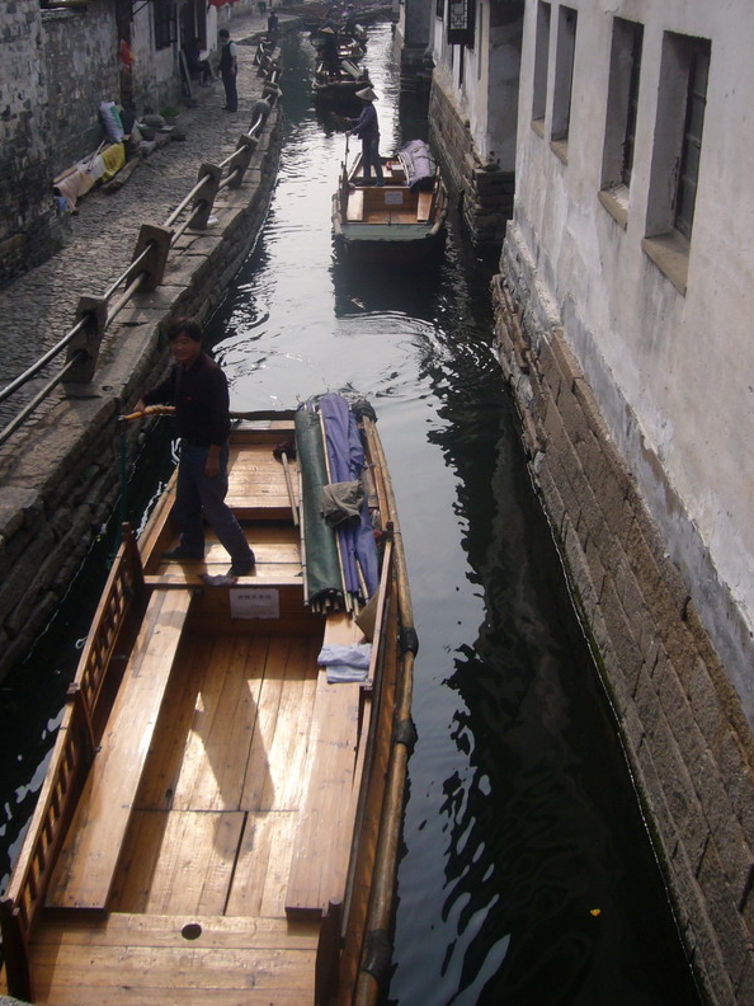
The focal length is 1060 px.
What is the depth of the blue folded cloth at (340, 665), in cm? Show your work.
Endpoints: (316, 662), (370, 662)
True size ≈ 31.6 cm
Size in pixels = 370 − 316 = 54 px
Depth = focal length × true size / size in pixels = 1060 × 31.6 / 54 = 620.3 cm
